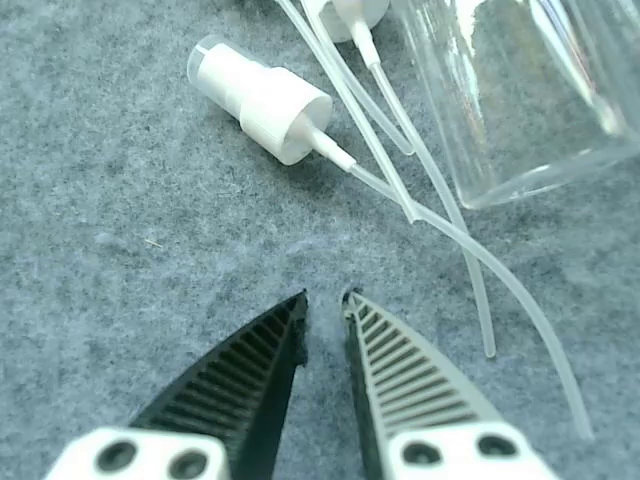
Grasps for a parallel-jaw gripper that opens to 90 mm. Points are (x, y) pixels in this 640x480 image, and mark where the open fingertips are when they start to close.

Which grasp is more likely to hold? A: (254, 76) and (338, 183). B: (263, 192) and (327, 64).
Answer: B

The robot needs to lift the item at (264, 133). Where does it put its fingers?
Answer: [[184, 72], [385, 183]]

